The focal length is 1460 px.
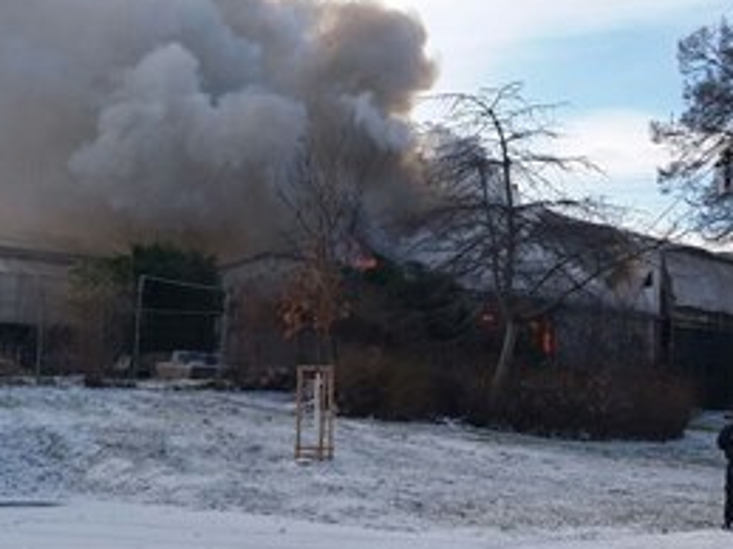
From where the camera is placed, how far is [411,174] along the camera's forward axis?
133ft

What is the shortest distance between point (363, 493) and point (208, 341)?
17.0 meters

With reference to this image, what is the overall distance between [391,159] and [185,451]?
885 inches

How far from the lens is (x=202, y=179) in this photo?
41.2 meters

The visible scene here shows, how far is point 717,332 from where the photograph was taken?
159 feet

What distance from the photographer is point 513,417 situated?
28.7 m

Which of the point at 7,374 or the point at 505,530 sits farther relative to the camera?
the point at 7,374

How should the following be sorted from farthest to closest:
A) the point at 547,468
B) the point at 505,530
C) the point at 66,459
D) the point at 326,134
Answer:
the point at 326,134 > the point at 547,468 > the point at 66,459 > the point at 505,530

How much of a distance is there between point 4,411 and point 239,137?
2141 cm

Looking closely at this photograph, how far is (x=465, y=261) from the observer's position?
3129 centimetres

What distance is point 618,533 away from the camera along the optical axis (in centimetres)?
1555

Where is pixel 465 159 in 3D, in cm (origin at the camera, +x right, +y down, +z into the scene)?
(208, -242, 3099)

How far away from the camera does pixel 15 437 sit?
18.6m

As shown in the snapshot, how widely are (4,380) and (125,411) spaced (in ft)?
9.23

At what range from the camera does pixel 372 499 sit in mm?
17118

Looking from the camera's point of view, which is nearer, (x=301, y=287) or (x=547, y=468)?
(x=547, y=468)

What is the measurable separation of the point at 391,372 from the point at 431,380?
1053 millimetres

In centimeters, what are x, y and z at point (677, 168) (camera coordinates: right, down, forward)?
(1003, -344, 4792)

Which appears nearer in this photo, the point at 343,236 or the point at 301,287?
the point at 301,287

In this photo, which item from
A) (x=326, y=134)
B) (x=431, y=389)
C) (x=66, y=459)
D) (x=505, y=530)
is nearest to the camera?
(x=505, y=530)

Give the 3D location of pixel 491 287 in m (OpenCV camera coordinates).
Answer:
(2.65, 0.27, 31.53)

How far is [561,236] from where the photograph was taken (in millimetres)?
30912

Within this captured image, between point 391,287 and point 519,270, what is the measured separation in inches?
112
